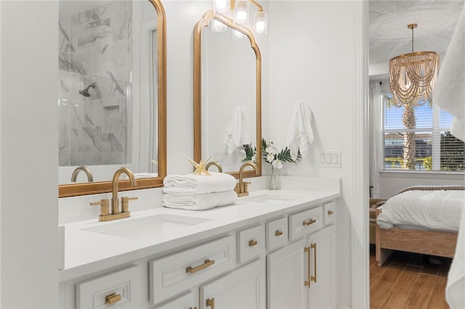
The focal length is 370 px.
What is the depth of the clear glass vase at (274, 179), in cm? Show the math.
Opposite edges: (274, 167), (274, 190)
Actual size ~ 16.4 cm
Apparent size = 190 - 167 = 23 px
Depth = focal length * actual size / apparent size = 370 * 16.4 / 23 = 263.8 cm
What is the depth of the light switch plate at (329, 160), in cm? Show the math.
Opposite edges: (318, 159), (340, 159)
Actual size ~ 15.2 cm
Apparent size = 340 - 318 = 22 px
Depth = focal length * actual size / apparent size = 370 * 15.2 / 22 = 255.6 cm
